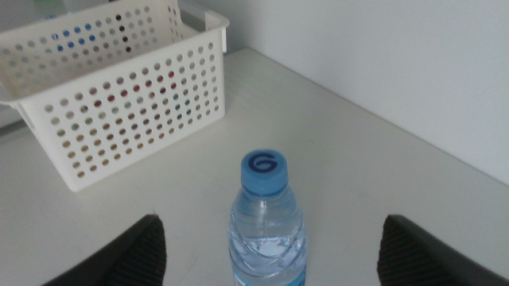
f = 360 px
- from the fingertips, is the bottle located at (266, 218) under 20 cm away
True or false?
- true
